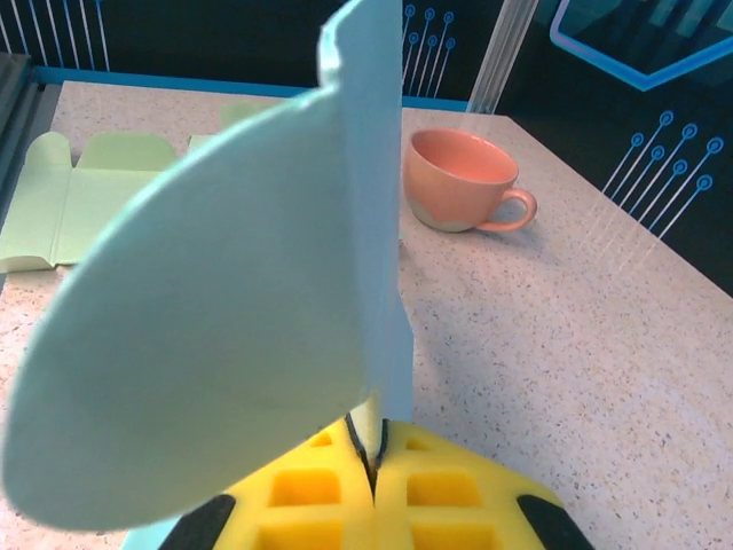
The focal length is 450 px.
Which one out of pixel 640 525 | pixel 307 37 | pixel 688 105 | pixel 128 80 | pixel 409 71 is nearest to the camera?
pixel 640 525

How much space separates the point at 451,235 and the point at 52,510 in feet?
1.49

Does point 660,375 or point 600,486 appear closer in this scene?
point 600,486

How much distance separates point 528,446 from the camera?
1.003 feet

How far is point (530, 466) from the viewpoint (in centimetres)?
29.5

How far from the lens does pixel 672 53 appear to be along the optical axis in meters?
0.56

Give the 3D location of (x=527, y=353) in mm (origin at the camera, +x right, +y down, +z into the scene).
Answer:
(133, 62, 374)

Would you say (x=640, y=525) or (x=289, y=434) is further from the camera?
(x=640, y=525)

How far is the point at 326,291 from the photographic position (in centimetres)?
5.7

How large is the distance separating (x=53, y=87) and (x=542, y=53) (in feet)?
2.39

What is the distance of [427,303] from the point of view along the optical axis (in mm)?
394

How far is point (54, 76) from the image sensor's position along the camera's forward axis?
593mm

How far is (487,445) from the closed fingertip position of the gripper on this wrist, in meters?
0.23

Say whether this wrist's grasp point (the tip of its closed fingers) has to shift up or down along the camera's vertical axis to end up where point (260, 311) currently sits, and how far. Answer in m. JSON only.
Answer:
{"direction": "up", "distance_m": 0.031}

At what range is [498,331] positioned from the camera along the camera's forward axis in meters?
0.39

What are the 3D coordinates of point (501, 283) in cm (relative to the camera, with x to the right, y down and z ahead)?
(13.0, 0.4, 44.0)

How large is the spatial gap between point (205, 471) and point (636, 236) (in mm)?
639

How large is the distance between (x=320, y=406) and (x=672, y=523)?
32.7cm

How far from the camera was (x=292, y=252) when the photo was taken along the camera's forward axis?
0.05 meters

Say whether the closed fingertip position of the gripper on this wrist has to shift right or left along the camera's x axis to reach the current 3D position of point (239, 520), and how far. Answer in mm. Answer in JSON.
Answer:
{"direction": "left", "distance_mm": 18}

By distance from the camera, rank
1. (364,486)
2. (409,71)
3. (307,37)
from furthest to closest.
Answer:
(409,71), (307,37), (364,486)

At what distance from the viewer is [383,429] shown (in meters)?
0.09

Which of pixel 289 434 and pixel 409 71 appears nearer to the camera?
pixel 289 434

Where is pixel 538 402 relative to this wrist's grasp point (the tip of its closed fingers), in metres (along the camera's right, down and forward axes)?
(0.127, 0.058, 0.244)

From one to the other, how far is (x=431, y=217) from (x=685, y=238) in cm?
34.6

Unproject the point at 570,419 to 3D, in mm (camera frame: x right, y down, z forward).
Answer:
(150, 104, 331)
